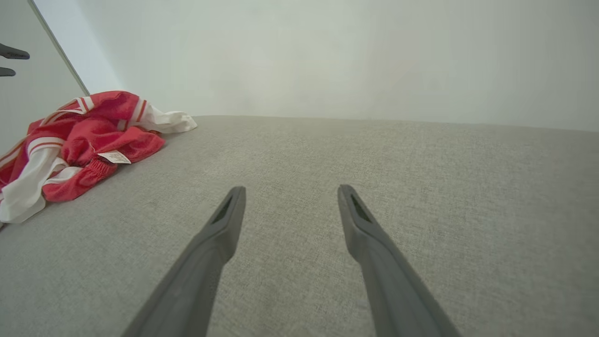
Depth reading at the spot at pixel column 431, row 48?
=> 38.6 cm
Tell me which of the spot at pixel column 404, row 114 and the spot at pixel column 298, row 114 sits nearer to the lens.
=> the spot at pixel column 404, row 114
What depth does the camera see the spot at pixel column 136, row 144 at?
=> 32.9 cm
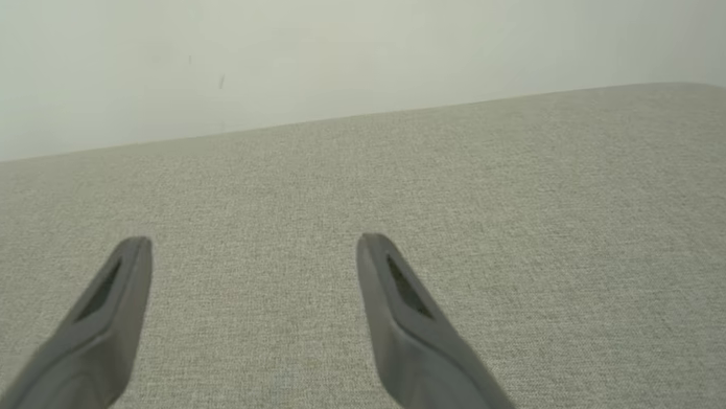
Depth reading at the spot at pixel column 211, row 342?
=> 24.9 cm
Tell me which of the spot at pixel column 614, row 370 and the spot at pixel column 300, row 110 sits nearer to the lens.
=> the spot at pixel column 614, row 370
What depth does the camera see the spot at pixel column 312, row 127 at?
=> 48.1 cm
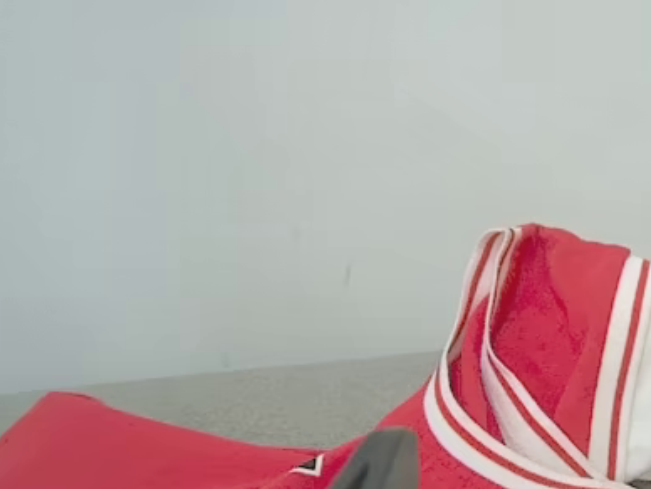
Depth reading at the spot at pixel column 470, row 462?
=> 31.5 cm
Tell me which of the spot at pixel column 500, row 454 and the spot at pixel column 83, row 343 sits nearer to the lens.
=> the spot at pixel column 500, row 454
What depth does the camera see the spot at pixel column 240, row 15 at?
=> 68.3 cm
